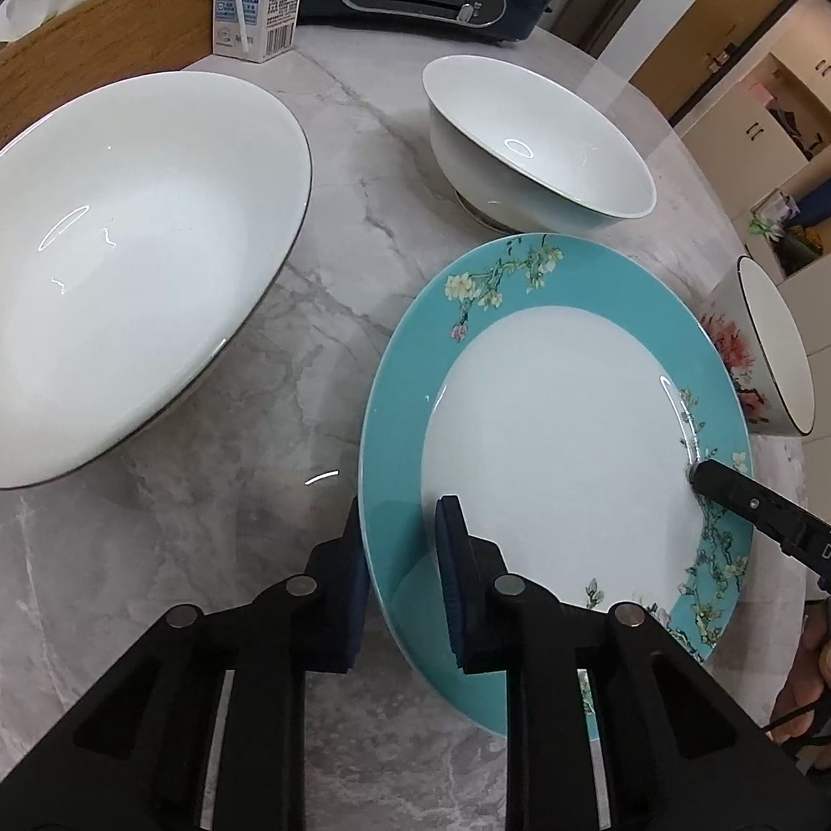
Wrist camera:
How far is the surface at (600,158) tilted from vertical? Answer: Approx. 35°.
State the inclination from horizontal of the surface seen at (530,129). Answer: Approx. 52°.
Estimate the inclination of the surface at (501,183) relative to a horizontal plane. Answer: Approx. 68°.
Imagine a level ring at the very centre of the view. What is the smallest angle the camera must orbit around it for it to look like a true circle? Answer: Approx. 22°.
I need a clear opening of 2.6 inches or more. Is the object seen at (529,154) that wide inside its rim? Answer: Yes.
